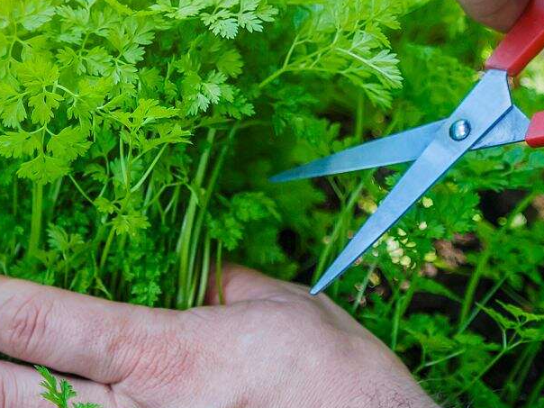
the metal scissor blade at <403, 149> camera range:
0.308 m.
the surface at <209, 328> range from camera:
0.318 m.
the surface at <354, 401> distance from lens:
0.301 m.
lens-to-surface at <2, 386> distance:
0.317 m.
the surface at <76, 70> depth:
0.288 m.
